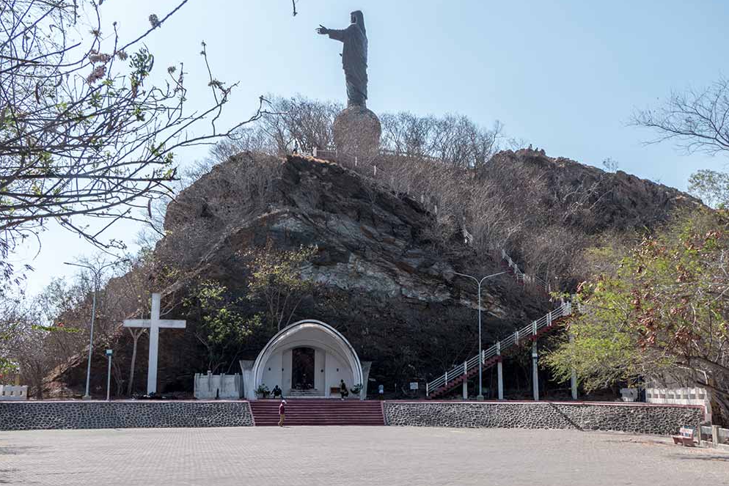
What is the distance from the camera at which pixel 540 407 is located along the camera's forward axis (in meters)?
27.8

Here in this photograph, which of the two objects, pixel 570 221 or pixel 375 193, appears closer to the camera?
pixel 375 193

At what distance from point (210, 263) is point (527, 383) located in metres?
20.8

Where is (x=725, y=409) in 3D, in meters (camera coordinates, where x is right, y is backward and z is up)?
(10.94, -20.88, -5.04)

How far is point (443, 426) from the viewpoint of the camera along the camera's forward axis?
2781 centimetres

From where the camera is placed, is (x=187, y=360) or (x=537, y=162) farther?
(x=537, y=162)

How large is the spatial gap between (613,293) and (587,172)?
51198 millimetres

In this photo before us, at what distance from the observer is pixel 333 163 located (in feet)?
162

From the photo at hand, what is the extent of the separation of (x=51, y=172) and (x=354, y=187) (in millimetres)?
43133

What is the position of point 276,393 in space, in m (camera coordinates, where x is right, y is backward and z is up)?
(-4.33, -33.79, -7.36)

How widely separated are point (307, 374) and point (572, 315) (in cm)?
1684

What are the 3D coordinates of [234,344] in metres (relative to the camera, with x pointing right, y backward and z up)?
(-7.48, -39.68, -5.86)

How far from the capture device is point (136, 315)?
3826 centimetres

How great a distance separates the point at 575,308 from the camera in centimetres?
3150

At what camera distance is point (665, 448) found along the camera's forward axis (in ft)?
63.6

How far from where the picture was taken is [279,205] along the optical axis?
44.8m

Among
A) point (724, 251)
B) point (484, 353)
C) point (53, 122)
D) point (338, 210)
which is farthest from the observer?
point (338, 210)

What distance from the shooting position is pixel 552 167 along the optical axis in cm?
6762

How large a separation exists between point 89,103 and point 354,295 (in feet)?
123

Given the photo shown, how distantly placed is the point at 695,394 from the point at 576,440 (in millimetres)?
5944

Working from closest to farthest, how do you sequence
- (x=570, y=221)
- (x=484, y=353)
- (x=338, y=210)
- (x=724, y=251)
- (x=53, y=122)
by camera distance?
(x=53, y=122), (x=724, y=251), (x=484, y=353), (x=338, y=210), (x=570, y=221)

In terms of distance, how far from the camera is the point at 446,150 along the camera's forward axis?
65.7 m

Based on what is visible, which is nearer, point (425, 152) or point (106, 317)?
point (106, 317)
